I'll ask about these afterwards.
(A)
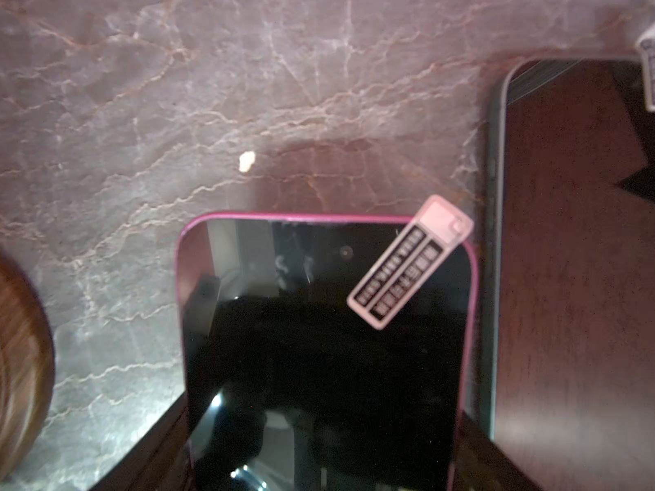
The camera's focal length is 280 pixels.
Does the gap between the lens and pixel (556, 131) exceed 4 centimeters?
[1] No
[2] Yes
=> [2]
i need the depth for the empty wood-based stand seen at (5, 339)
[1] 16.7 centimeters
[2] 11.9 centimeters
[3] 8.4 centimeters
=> [3]
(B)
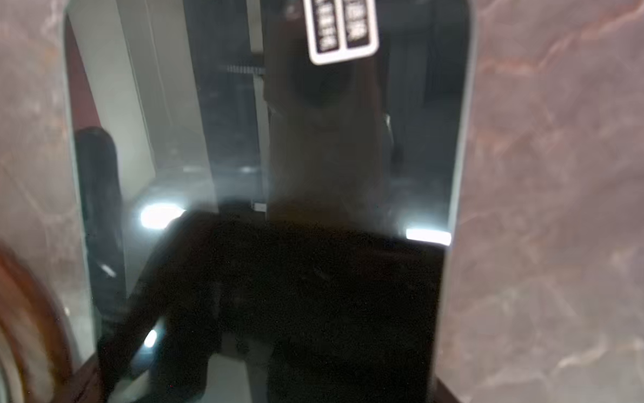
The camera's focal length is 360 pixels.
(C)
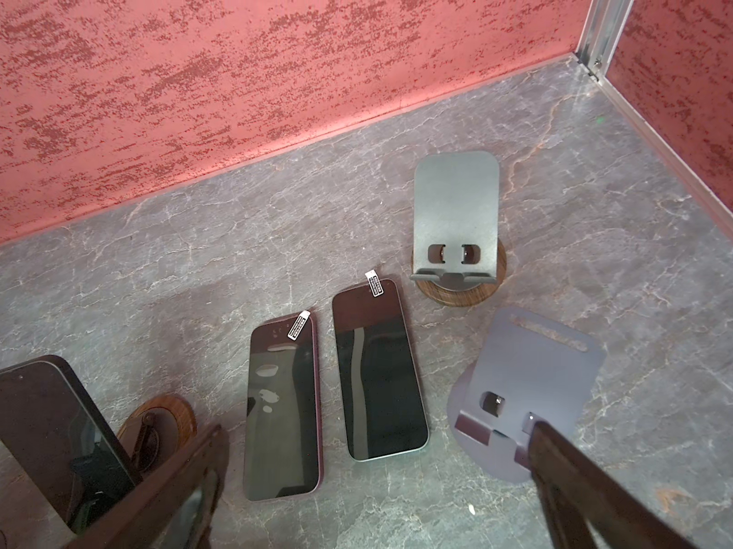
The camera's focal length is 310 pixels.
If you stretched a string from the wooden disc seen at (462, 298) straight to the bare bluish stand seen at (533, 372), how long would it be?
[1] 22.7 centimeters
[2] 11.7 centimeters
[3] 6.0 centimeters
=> [2]
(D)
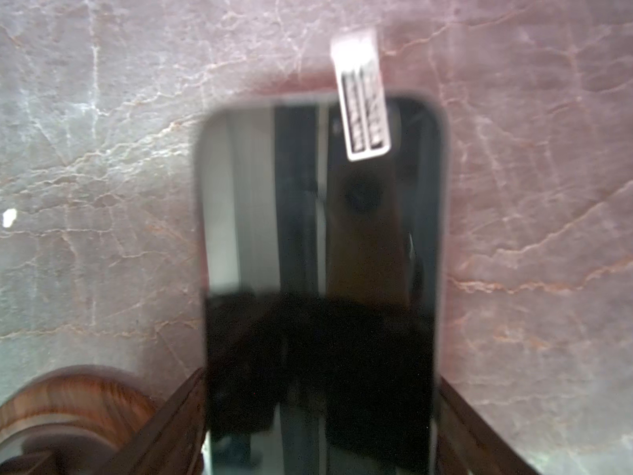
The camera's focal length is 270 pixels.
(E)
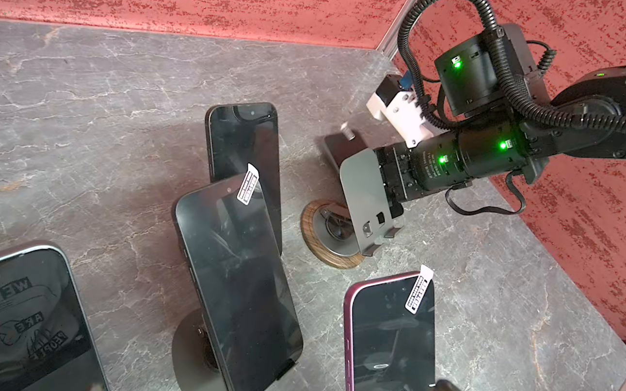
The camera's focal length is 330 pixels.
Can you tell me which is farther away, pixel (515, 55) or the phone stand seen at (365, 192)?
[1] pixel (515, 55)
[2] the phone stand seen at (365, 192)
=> [2]
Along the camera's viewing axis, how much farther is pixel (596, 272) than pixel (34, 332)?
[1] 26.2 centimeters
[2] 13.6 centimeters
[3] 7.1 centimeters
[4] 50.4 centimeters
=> [4]
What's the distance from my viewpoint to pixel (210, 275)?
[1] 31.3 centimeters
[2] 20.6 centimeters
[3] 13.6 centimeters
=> [2]
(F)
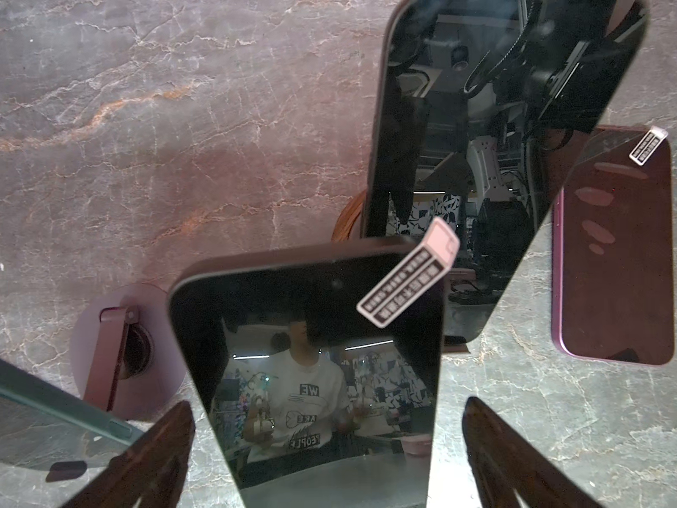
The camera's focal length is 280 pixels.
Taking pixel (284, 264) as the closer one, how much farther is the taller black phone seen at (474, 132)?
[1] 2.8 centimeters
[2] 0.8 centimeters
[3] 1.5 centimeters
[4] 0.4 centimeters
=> [1]
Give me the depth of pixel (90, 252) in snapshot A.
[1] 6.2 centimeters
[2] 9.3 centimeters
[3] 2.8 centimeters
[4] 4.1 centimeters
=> [2]
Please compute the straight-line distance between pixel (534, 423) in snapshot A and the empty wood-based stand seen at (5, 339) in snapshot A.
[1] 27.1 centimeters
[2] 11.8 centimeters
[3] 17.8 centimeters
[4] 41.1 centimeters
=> [3]
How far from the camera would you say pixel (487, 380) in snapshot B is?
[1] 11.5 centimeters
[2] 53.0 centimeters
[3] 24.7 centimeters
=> [1]
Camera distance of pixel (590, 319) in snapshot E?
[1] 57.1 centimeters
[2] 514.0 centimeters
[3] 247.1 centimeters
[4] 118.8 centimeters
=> [1]
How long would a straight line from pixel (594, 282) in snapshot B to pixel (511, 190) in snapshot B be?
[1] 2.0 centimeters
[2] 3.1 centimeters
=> [2]
